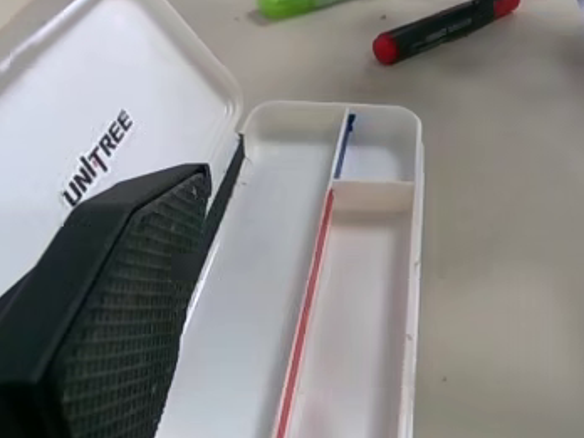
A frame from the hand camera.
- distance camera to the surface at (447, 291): 25.5 cm.
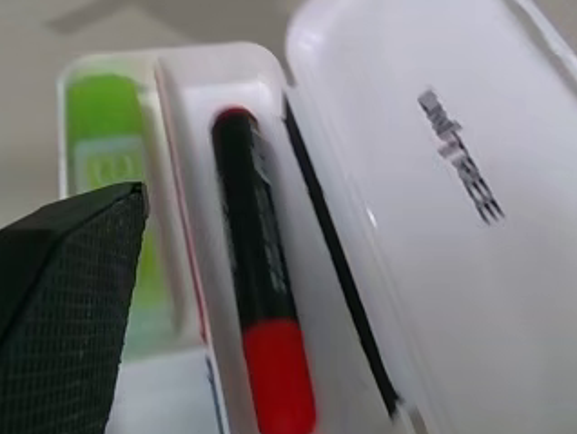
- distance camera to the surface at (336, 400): 22.1 cm.
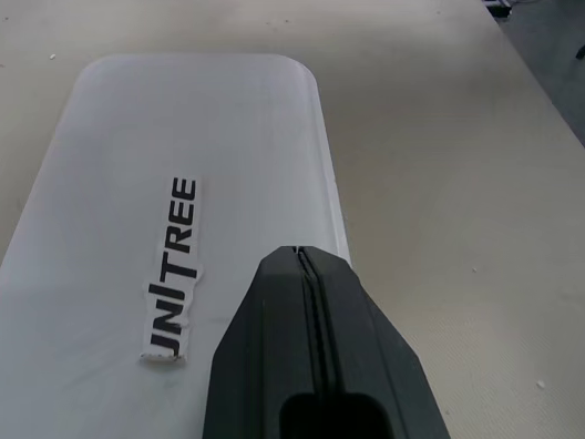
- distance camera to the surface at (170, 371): 8.9 cm.
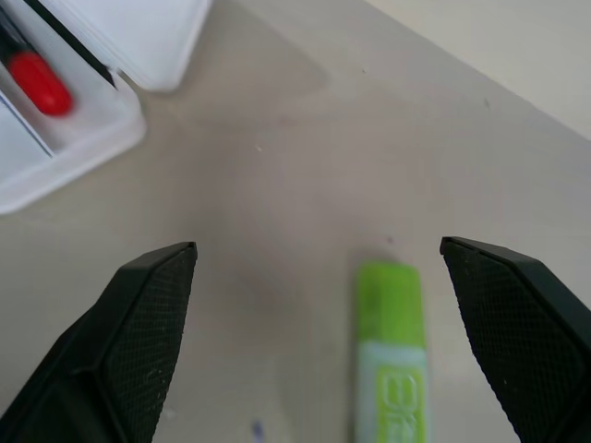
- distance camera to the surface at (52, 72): 18.5 cm.
